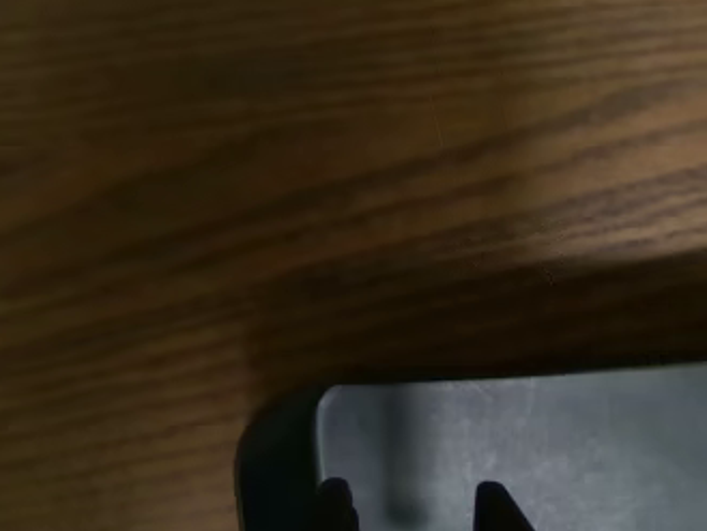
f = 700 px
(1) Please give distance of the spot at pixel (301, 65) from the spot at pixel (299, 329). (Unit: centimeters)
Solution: Around 7.5 cm.
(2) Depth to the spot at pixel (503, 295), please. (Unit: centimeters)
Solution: Around 19.4 cm.
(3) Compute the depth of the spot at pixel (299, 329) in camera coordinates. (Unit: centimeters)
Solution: Around 20.3 cm.
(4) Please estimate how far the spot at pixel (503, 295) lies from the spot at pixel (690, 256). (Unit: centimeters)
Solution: Around 5.4 cm.
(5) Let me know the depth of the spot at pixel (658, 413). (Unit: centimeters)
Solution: Around 19.1 cm.
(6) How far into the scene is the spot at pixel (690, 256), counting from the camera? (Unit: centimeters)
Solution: Around 18.8 cm.
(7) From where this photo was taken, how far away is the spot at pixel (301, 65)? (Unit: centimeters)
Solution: Around 19.9 cm.
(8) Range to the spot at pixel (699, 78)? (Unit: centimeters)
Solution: Around 18.6 cm.
